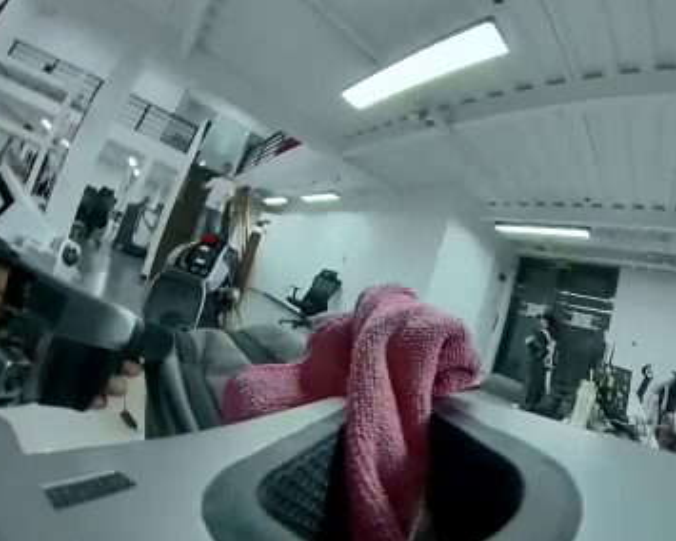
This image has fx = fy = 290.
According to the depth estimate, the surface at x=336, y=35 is 182 centimeters from the camera.
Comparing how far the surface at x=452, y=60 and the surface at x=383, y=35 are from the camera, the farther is the surface at x=383, y=35.
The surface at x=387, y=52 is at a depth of 181 centimeters.
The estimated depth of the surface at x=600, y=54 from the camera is 99 centimeters.
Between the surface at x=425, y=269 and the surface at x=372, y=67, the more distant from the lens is the surface at x=425, y=269.
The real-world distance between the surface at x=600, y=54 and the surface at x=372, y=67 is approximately 169 centimeters.
